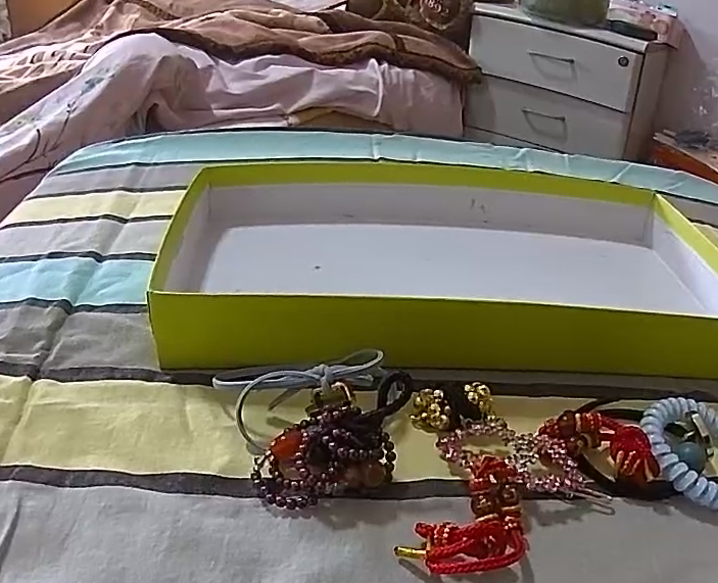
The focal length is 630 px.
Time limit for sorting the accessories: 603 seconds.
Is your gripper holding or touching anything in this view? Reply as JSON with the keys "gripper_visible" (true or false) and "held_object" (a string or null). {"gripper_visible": false, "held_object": null}
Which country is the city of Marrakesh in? Morocco
Estimate depth: the spot at (682,120). Tell me briefly. Approximately 58.7 inches.
Estimate depth: the spot at (488,108). Tell me briefly. It's roughly 55.5 inches from the lens.
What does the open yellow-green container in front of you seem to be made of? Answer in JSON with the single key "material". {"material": "cardboard"}
In three-dimensional space, how far apart are the beads at (322,454) and the spot at (682,120)? Tell me briefly. The distance is about 65.3 inches.
how far away is the beads at (322,454) from the camera in this shot
Tell me briefly. Looks like 7.4 inches.
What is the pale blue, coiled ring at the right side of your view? A spiral hair tie
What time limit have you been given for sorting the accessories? 603 seconds
